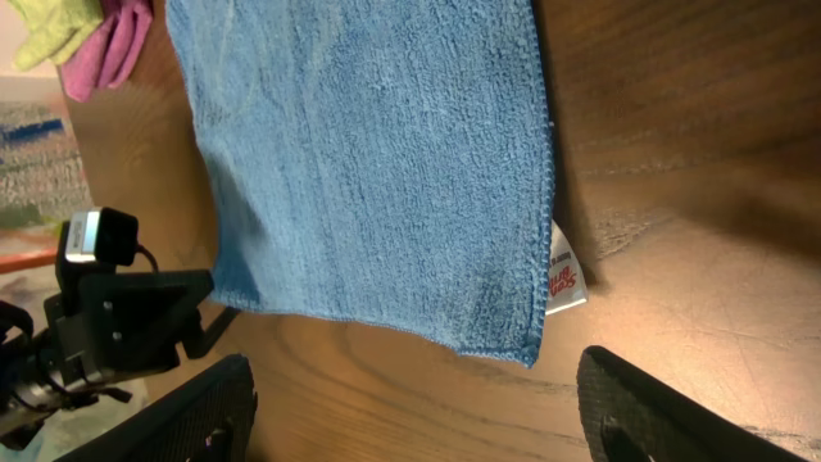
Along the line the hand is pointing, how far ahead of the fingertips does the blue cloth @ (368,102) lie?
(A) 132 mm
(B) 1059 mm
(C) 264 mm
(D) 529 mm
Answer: (A) 132 mm
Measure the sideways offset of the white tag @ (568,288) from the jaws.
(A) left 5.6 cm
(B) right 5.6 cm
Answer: (B) right 5.6 cm
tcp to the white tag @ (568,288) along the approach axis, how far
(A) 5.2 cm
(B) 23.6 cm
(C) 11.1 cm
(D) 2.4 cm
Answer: (A) 5.2 cm
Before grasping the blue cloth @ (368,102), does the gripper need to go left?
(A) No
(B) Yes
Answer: (B) Yes
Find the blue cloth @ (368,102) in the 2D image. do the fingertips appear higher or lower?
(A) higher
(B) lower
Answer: (B) lower
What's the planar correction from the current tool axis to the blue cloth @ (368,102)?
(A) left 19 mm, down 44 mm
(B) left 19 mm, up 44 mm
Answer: (B) left 19 mm, up 44 mm
